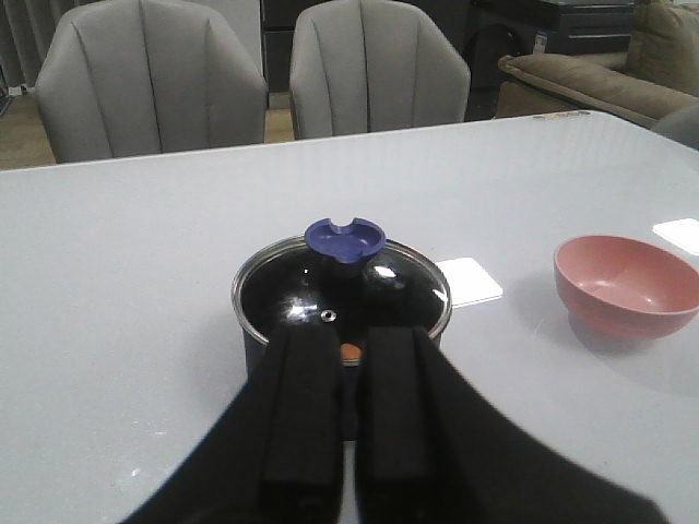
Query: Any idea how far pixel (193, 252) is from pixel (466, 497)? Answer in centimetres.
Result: 59.4 centimetres
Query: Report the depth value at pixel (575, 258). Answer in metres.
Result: 0.555 metres
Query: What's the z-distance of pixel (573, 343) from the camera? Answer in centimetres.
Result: 50.8 centimetres
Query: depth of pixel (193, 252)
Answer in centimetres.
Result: 62.7 centimetres
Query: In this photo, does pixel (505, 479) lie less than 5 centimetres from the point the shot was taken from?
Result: No
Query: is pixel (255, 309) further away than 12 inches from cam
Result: Yes
